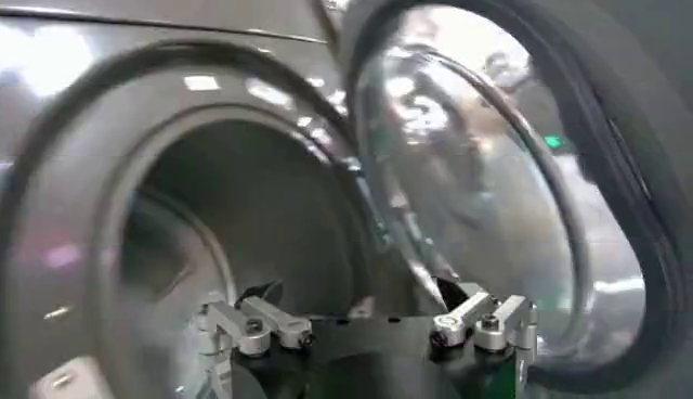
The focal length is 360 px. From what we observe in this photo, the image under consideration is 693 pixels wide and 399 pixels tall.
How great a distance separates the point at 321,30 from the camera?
59.3cm

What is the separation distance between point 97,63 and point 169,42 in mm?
86

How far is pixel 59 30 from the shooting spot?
0.305 m

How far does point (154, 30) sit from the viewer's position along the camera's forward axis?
376mm

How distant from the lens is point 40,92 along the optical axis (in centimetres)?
28.2

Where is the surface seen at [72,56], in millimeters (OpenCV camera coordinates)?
(-239, -127, 307)

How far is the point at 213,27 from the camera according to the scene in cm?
44.6

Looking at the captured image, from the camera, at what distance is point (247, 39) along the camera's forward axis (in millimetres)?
475

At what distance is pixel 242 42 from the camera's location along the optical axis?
0.467 metres

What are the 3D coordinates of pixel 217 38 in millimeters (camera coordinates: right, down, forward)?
(-160, -203, 436)

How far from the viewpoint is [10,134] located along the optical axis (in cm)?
26.1

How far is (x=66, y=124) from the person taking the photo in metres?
0.293

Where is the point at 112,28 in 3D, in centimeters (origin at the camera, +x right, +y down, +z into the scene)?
(-22.7, -16.9, 34.2)
